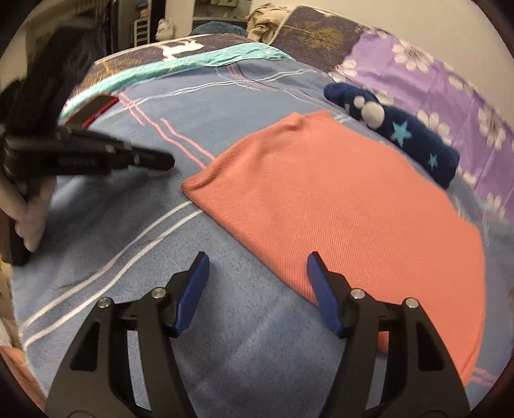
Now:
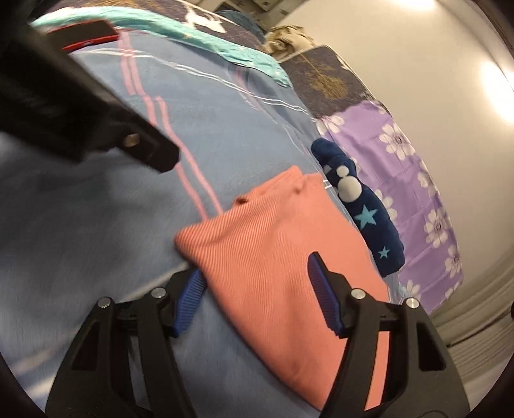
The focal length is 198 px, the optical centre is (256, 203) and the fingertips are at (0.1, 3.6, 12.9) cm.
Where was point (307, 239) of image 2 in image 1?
[313, 160]
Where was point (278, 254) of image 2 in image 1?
[272, 174]
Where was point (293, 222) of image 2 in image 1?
[288, 149]
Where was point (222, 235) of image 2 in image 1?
[213, 175]
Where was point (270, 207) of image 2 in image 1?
[253, 143]
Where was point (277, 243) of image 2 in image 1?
[268, 167]
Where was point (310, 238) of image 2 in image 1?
[318, 159]
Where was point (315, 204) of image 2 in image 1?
[323, 133]
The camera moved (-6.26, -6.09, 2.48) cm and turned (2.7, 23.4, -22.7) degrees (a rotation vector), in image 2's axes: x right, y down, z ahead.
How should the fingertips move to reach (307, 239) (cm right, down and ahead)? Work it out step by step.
Same point in image 1: (313, 160)
Lens distortion: small
Corrected for the turn = (313, 160) rotated by (-2.7, -23.4, 22.7) degrees = (242, 180)
Shift in x = 242 - 307 = -65 px
Pixels from centre = 242 - 256 = -14 px
Depth = (focal length × move right - pixels from centre × move ahead) / shift = (198 × (-6.26) - (-14) × 2.48) / (-65) = (-1239.48 - (-34.72)) / (-65) = -1204.76 / (-65) = 18.5 cm
Right of the camera ≈ 4.9 cm
Down from the camera ≈ 3.5 cm
From the fingertips = (right, down, depth) - fingertips = (4.9, 3.5, 18.5) - (0.1, 3.6, 12.9) = (4.8, -0.1, 5.6) cm
Would closing now pinch that exact spot? no
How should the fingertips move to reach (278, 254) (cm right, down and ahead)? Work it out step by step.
Same point in image 1: (272, 174)
Lens distortion: small
Corrected for the turn = (272, 174) rotated by (-2.7, -23.4, 22.7) degrees = (200, 175)
Shift in y = 175 - 254 = -79 px
Pixels from centre = 175 - 203 = -28 px
Depth = (focal length × move down - pixels from centre × move ahead) / shift = (198 × (-6.09) - (-28) × 2.48) / (-79) = (-1205.82 - (-69.44)) / (-79) = -1136.38 / (-79) = 14.4 cm
Right of the camera = (x - centre x) × depth / focal length = (278 - 256) × 14.4 / 198 = 1.6 cm
Down from the camera = (y - centre y) × depth / focal length = (254 - 203) × 14.4 / 198 = 3.7 cm
From the fingertips = (right, down, depth) - fingertips = (1.6, 3.7, 14.4) - (0.1, 3.6, 12.9) = (1.5, 0.1, 1.5) cm
Would closing now pinch that exact spot? maybe
